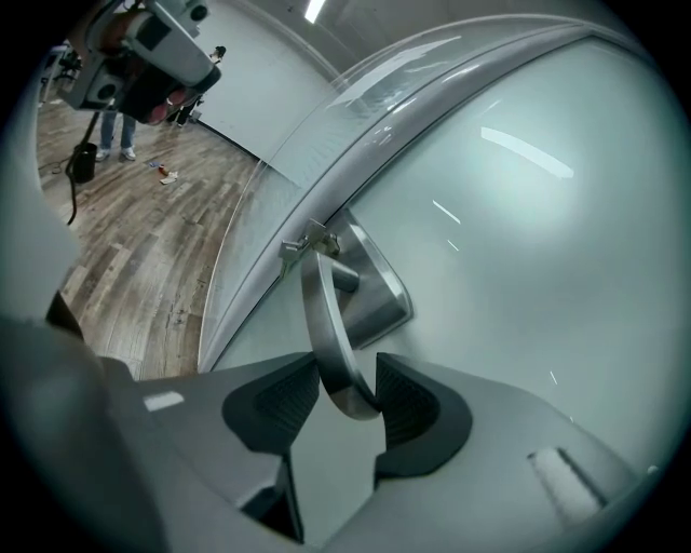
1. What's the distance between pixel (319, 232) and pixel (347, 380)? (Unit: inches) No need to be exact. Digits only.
6
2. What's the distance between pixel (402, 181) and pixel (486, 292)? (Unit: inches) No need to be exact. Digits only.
6
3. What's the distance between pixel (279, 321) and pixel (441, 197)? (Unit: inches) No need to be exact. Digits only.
10
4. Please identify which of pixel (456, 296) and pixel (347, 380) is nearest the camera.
pixel (347, 380)
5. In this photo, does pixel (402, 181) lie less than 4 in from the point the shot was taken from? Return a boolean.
false
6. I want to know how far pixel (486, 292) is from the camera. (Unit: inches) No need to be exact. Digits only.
4
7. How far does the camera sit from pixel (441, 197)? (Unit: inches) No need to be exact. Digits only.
5
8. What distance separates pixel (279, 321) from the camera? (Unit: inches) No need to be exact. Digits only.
9
